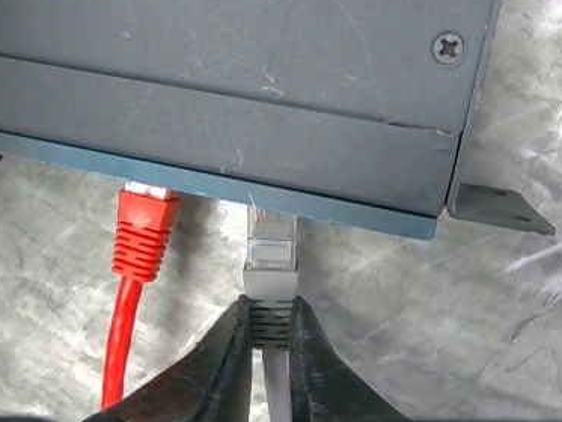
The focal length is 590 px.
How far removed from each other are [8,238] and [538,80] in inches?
6.19

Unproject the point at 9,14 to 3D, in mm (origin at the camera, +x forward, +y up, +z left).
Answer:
(123, 40, 55)

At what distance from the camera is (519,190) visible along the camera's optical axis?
14.7 cm

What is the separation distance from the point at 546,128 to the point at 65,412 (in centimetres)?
16.7

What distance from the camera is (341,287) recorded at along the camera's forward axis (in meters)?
0.162

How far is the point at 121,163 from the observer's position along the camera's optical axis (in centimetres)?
12.4

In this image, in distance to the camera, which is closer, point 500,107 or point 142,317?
point 500,107

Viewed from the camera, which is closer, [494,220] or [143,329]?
[494,220]

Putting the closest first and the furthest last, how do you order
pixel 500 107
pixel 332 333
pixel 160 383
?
1. pixel 160 383
2. pixel 500 107
3. pixel 332 333

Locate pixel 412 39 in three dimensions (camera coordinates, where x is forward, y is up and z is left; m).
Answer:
(0.106, 0.030, -0.023)

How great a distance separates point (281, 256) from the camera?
14.5 centimetres

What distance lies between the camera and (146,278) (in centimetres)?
15.0

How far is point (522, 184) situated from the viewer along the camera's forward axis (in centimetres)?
14.7

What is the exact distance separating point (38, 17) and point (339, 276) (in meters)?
0.095

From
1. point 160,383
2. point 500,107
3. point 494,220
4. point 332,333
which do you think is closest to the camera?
point 160,383

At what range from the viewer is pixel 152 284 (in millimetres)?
176

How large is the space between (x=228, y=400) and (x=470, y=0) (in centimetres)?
7.7

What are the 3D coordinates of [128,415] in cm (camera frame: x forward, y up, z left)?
(7.7, -2.7, 2.0)

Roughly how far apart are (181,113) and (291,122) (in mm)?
22

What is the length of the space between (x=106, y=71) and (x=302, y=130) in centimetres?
4.2

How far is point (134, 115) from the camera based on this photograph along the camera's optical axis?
120 millimetres

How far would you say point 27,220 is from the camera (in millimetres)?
181

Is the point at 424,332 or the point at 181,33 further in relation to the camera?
the point at 424,332
